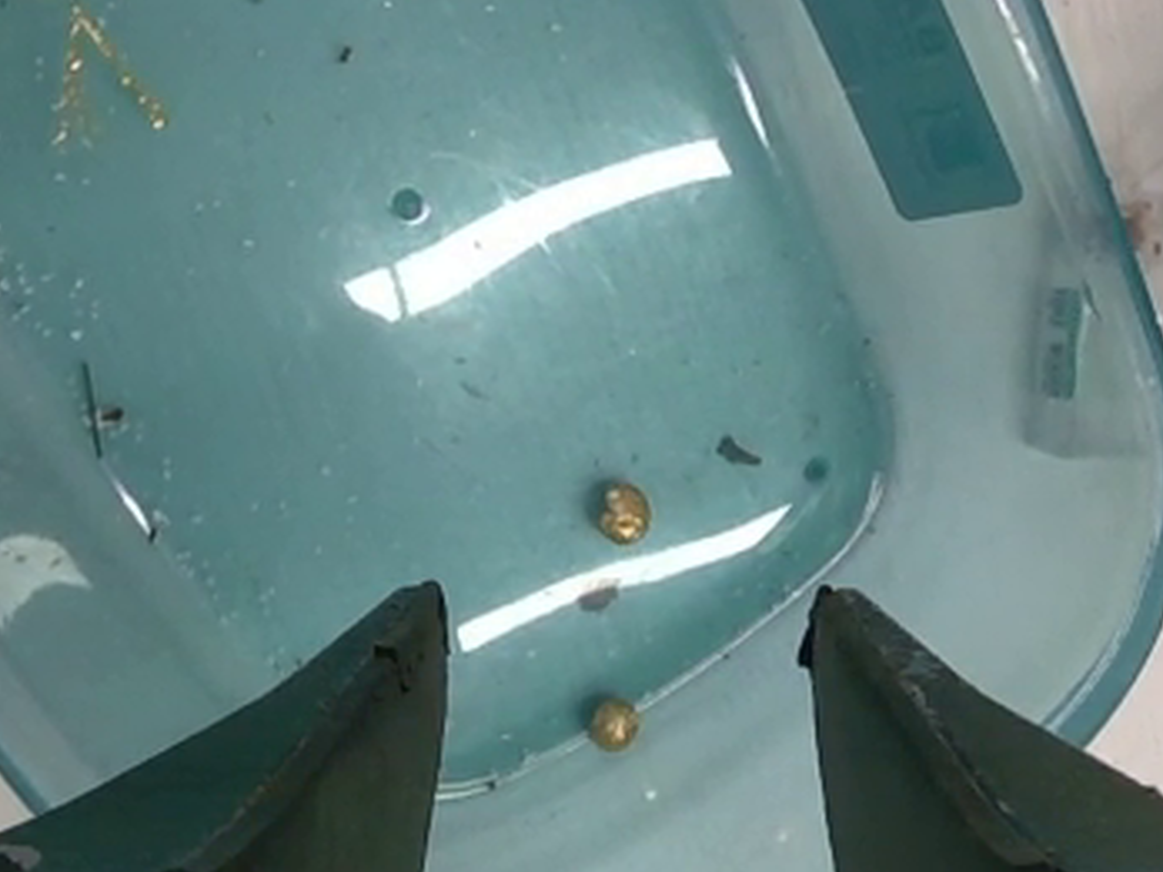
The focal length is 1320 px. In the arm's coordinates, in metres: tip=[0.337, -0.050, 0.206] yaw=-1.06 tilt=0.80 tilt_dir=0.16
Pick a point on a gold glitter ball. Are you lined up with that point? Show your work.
Gold glitter ball: pixel (613, 726)
Going straight down, the gripper lands at: (384, 430)
Offset right in the image ≈ 0.058 m
Offset up in the image ≈ -0.083 m
Image right, in the arm's axes = (cos(yaw), sin(yaw)) = (cos(-1.06), sin(-1.06)) = (0.489, -0.872)
Image up, in the arm's axes = (-sin(yaw), cos(yaw)) = (0.872, 0.489)
Move = offset right · image right + offset up · image up = 0.058 · (0.489, -0.872) + (-0.083) · (0.872, 0.489) = (-0.044, -0.091) m
Target = tip + move = (0.337, -0.050) + (-0.044, -0.091) = (0.293, -0.141) m
Distance to move = √((-0.044)² + (-0.091)²) = 0.101 m
Lined up (within 0.02 m)? 0.101 ≥ 0.02, so no
